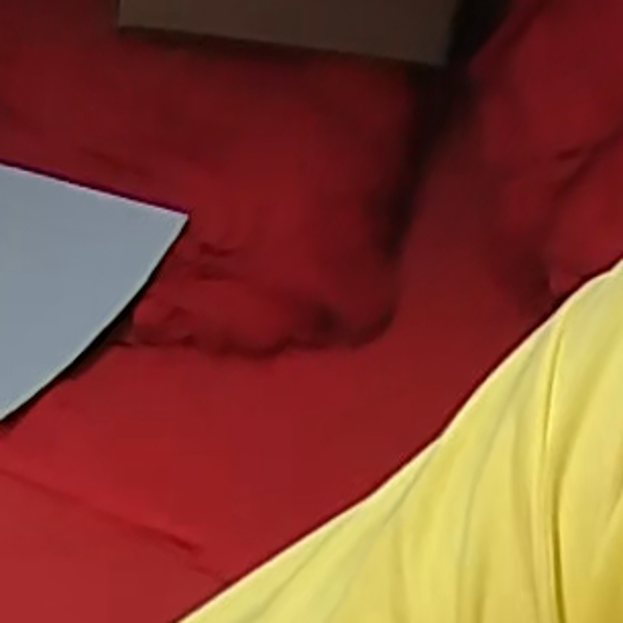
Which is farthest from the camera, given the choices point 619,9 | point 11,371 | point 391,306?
point 11,371

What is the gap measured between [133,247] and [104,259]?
0.075ft

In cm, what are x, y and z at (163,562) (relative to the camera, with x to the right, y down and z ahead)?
(-7.3, 12.4, 62.2)

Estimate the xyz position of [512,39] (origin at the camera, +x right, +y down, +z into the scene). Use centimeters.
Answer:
(12.3, -16.7, 81.4)

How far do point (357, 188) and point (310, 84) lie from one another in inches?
5.33

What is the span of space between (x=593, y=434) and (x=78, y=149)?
27.12 inches

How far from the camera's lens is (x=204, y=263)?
31.43 inches

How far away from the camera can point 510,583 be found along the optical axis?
23.6 cm

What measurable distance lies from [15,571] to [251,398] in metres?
0.231

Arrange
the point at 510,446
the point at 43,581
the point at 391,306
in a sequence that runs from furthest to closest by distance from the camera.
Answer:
the point at 391,306
the point at 43,581
the point at 510,446

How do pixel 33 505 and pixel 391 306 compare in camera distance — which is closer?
pixel 33 505

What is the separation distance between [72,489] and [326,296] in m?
0.240

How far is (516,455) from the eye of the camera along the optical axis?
0.799ft

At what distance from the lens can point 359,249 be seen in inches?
33.32

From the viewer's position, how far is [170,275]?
789 millimetres

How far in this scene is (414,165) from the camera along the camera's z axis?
86.0cm

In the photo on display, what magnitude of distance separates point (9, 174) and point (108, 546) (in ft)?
1.082

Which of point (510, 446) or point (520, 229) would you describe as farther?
point (520, 229)

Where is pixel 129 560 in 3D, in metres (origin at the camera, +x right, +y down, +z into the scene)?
(-0.090, 0.124, 0.623)

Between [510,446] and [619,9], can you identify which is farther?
[619,9]

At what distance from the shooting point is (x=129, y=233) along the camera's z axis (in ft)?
2.810

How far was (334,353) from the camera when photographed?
82.2 centimetres

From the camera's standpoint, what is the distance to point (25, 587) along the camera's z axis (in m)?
0.600
